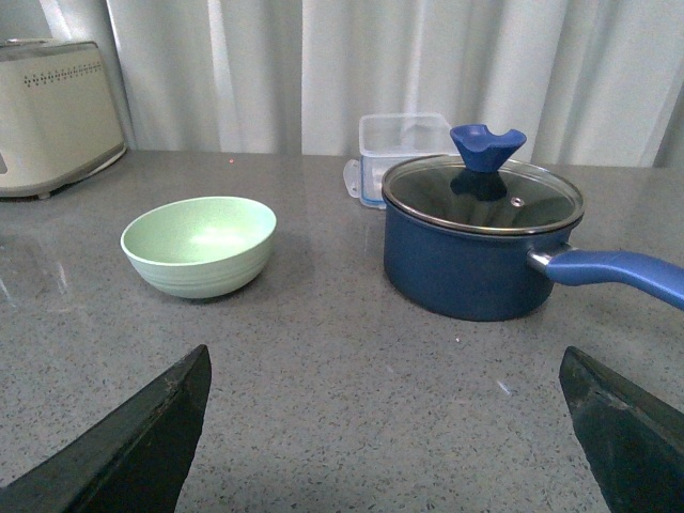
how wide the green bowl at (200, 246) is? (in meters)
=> Probably around 0.125 meters.
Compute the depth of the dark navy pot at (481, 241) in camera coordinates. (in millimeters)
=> 317 millimeters, roughly.
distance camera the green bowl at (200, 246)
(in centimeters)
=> Close to 44.2 centimeters.
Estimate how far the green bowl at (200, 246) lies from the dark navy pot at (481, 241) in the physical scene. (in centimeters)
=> Estimated: 28.1 centimeters.
